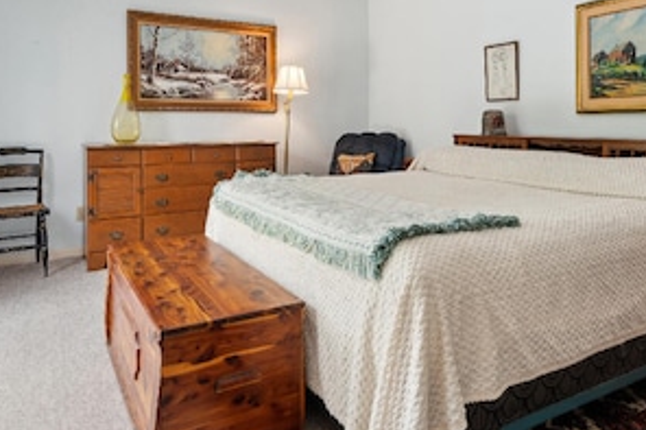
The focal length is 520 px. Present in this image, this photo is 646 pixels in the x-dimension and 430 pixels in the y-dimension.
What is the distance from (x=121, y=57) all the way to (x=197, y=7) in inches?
32.4

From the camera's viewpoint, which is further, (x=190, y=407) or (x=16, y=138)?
(x=16, y=138)

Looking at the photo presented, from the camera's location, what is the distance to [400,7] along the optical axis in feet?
16.0

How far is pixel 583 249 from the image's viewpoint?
5.87 feet

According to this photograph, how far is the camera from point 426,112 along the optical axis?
4.74m

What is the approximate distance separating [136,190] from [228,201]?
168 cm

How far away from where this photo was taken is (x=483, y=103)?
4122 mm

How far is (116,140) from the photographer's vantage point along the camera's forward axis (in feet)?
13.6

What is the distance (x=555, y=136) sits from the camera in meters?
3.61

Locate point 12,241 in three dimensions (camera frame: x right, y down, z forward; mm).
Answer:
(-2372, 152, 4036)

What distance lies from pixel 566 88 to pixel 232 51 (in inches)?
112

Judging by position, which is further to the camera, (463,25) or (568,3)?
(463,25)

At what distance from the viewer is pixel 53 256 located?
4.21 m

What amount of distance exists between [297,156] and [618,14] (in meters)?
3.09

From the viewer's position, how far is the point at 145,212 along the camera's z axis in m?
4.07

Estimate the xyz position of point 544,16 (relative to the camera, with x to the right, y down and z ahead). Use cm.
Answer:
(160, -145, 354)

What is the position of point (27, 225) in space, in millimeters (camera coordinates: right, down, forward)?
(-2281, 38, 4060)

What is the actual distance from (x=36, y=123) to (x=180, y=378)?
321cm

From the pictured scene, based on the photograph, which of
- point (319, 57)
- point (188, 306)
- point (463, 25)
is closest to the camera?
point (188, 306)

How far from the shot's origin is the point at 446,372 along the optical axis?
149cm

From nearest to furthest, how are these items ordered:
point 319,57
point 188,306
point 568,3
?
point 188,306 → point 568,3 → point 319,57

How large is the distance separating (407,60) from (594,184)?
9.17ft
